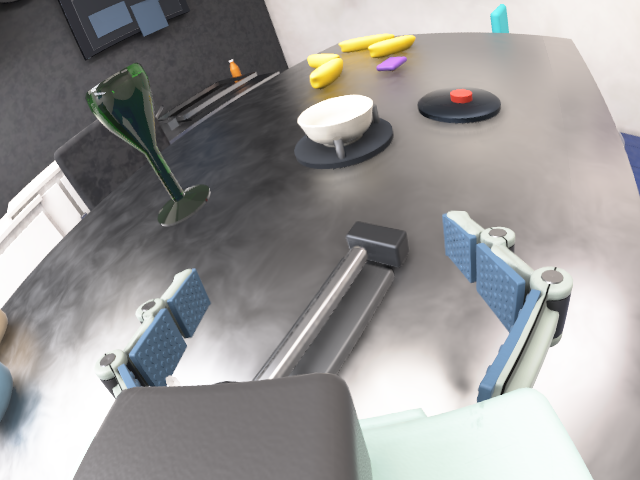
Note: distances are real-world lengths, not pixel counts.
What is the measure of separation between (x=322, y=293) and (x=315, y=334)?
0.098 ft

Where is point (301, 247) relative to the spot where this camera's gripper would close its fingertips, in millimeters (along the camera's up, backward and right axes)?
(4, -148, -18)

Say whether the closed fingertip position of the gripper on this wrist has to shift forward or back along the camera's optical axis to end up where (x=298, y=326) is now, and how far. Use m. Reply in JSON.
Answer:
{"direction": "forward", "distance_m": 0.037}

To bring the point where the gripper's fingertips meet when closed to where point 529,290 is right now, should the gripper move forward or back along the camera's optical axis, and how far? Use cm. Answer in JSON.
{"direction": "back", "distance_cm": 7.7}

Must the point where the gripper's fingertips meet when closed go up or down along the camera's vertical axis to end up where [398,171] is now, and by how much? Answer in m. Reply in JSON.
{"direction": "up", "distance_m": 0.093}

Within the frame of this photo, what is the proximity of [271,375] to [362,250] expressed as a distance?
0.114 meters

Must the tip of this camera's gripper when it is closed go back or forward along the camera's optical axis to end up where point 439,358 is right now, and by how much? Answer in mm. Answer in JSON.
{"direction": "forward", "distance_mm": 26}

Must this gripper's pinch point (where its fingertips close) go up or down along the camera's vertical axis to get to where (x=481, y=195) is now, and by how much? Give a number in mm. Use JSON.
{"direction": "up", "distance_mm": 57}

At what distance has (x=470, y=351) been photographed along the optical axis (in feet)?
0.634

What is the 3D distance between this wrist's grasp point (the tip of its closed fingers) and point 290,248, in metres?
0.155

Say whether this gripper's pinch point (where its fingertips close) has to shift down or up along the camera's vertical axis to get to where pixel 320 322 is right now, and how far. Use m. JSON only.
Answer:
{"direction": "down", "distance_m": 0.044}

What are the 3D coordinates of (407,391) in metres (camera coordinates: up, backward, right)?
(-0.098, -0.188, 0.057)

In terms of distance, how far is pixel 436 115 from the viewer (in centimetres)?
43.5

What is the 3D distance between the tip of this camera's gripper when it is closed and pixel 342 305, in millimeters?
80

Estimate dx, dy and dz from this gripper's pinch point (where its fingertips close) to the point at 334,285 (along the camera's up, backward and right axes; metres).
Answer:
(-0.020, -0.054, 0.011)

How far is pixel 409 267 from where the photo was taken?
0.861ft

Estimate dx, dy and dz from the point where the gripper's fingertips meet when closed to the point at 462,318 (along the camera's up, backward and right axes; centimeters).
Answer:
(-4.5, -4.1, 10.4)

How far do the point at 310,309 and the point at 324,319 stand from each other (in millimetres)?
12

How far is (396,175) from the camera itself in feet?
1.194

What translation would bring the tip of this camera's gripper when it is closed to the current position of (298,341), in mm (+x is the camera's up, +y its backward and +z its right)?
(-54, -29, -14)
